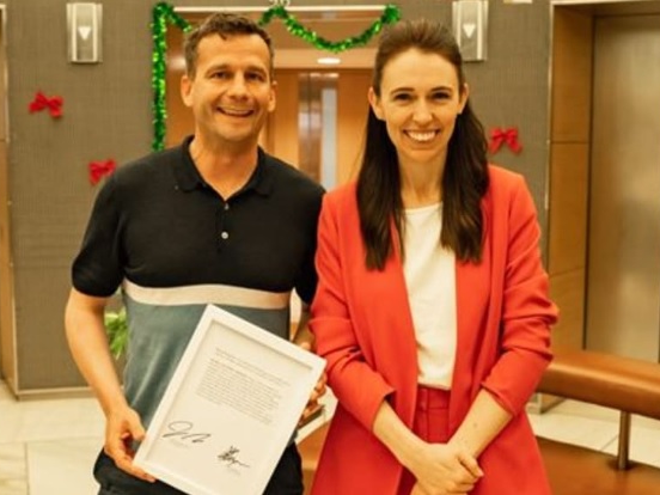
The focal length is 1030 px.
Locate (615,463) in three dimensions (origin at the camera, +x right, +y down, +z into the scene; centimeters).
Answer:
(116, 88, 419)

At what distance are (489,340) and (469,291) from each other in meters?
0.10

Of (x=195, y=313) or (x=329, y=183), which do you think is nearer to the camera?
(x=195, y=313)

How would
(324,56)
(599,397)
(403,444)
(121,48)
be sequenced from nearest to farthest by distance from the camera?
(403,444), (599,397), (121,48), (324,56)

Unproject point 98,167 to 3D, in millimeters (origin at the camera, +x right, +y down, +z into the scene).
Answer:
(-1439, -494, 6448)

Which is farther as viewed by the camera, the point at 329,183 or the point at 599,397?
the point at 329,183

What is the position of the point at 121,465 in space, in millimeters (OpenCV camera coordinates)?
(-411, 430, 2044)

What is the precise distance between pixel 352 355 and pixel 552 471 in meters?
2.29

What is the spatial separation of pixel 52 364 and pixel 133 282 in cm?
469

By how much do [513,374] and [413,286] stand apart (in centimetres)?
26

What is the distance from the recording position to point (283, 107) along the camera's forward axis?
901cm

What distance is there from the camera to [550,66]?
614 cm

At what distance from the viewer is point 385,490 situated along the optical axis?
2.06m

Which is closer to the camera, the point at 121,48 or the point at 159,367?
the point at 159,367

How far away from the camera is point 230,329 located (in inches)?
79.4

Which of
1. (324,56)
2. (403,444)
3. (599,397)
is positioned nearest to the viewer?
(403,444)

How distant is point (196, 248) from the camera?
210 cm

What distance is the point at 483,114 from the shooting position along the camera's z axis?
626 cm

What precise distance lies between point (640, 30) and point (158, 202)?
4.96 m

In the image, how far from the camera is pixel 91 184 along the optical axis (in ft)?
21.2

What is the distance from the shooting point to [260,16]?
6.50 metres

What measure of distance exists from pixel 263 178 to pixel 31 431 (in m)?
4.39

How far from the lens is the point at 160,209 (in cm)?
214
